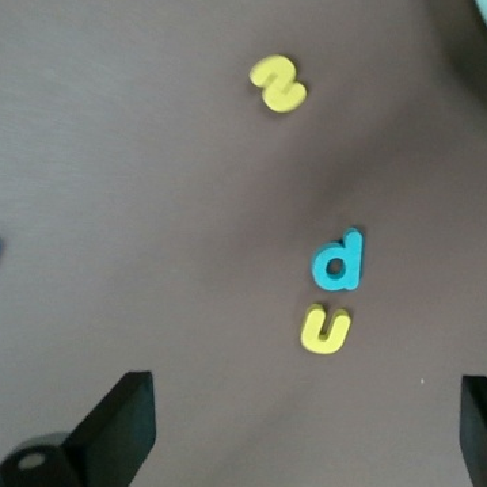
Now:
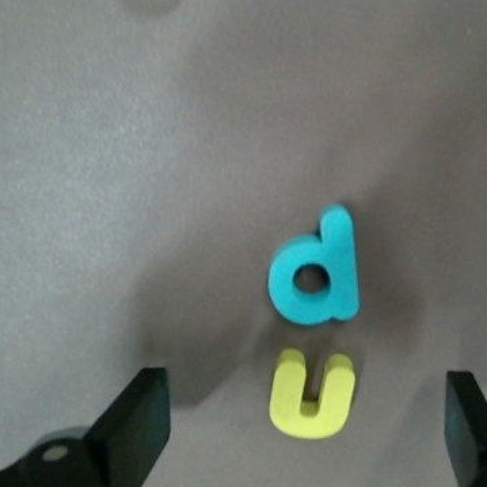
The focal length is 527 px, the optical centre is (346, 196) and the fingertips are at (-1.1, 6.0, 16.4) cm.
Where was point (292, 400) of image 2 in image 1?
[314, 331]
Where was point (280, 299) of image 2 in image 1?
[317, 275]
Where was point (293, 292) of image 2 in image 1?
[325, 272]
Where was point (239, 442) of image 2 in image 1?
[278, 354]
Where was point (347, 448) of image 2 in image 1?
[341, 360]
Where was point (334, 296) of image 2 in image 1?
[346, 276]
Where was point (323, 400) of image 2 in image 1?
[331, 332]
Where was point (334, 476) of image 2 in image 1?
[329, 376]
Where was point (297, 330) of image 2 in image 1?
[323, 292]
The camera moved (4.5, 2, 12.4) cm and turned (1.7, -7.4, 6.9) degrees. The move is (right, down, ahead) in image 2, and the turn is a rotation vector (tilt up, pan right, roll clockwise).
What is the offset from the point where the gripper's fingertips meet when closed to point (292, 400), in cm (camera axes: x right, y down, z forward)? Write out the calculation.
In image 1: (314, 331)
Lens distortion: small
Corrected for the turn = (314, 331) rotated by (-1.7, 7.4, -6.9) degrees = (400, 347)
Disparity in x = 400 − 292 = 108 px
Pixels from centre = 400 − 346 = 54 px
Depth = (focal length × move right − pixels from centre × move ahead) ÷ disparity = (527 × 4.5 − 54 × 12.4) ÷ 108 = (2371.5 − 669.6) ÷ 108 = 1701.9 ÷ 108 = 15.8 cm
Right of the camera = (x − centre x) × depth ÷ focal length = (292 − 346) × 15.8 ÷ 527 = -1.6 cm
Down from the camera = (y − centre y) × depth ÷ focal length = (400 − 196) × 15.8 ÷ 527 = 6.1 cm
Offset = (right, down, depth) − fingertips = (-1.6, 6.1, 15.8) − (-1.1, 6.0, 16.4) = (-0.5, 0.1, -0.6) cm
Would the fingertips close on that exact spot? yes
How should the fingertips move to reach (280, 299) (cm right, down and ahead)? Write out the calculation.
In image 1: (317, 275)
Lens distortion: small
Corrected for the turn = (317, 275) rotated by (-1.7, 7.4, -6.9) degrees = (396, 290)
Disparity in x = 396 − 280 = 116 px
Pixels from centre = 396 − 346 = 50 px
Depth = (focal length × move right − pixels from centre × move ahead) ÷ disparity = (527 × 4.5 − 50 × 12.4) ÷ 116 = (2371.5 − 620) ÷ 116 = 1751.5 ÷ 116 = 15.1 cm
Right of the camera = (x − centre x) × depth ÷ focal length = (280 − 346) × 15.1 ÷ 527 = -1.9 cm
Down from the camera = (y − centre y) × depth ÷ focal length = (299 − 196) × 15.1 ÷ 527 = 3.0 cm
Offset = (right, down, depth) − fingertips = (-1.9, 3.0, 15.1) − (-1.1, 6.0, 16.4) = (-0.8, -3.0, -1.3) cm
Would the fingertips close on that exact spot? no
